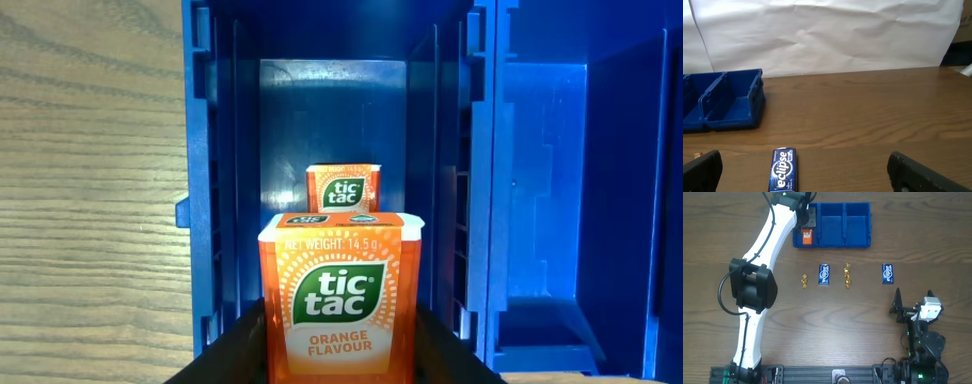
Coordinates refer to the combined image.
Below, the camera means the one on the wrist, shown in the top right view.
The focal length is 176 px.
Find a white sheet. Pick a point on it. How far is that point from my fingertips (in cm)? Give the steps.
Where the fingertips would meet: pixel (806, 151), depth ≈ 9.9 cm
White sheet: pixel (823, 32), depth ≈ 54.8 cm
Ahead = object depth − fingertip depth = 54.8 − 9.9 = 44.9 cm
Right of the fingertips ≈ 5.3 cm
Down from the fingertips ≈ -23.6 cm
Total distance = √(ahead² + right² + down²) = √(44.9² + 5.3² + (-23.6)²) = 51.0 cm
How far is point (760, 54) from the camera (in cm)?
57.5
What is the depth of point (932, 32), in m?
0.572
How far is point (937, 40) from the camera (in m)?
0.589
